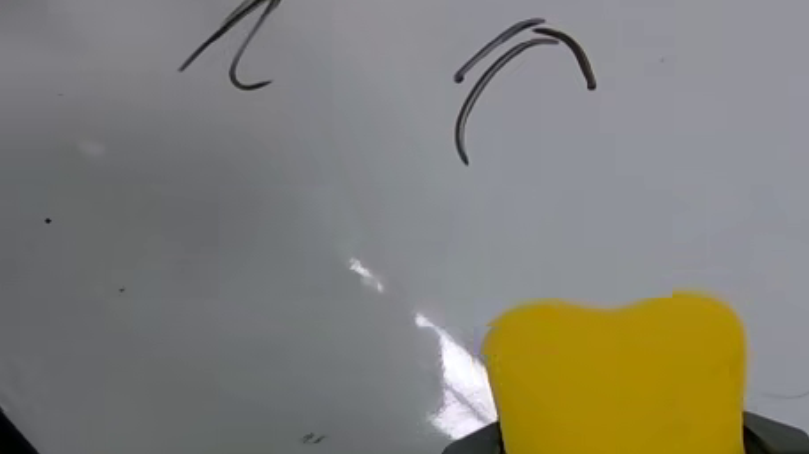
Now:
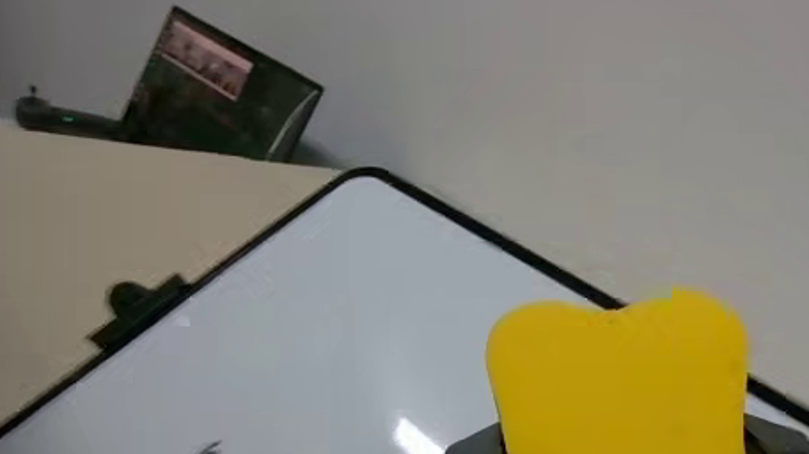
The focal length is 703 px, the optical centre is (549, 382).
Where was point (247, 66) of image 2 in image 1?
out of view
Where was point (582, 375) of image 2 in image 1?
moved
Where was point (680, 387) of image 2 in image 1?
moved
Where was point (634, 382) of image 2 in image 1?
moved
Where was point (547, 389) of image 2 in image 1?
moved
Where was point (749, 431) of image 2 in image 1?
on the gripper
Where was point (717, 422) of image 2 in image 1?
moved
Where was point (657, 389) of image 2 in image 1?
moved
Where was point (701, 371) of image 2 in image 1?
moved
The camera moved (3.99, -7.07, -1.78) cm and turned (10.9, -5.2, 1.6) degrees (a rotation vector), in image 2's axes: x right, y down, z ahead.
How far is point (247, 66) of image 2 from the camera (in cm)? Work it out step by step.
In image 1: out of view, so can't triangulate
Depth by eye ≈ 74.5 cm
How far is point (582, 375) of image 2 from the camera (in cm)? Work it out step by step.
In image 1: it moved, so can't triangulate
Depth by eye ≈ 9.4 cm
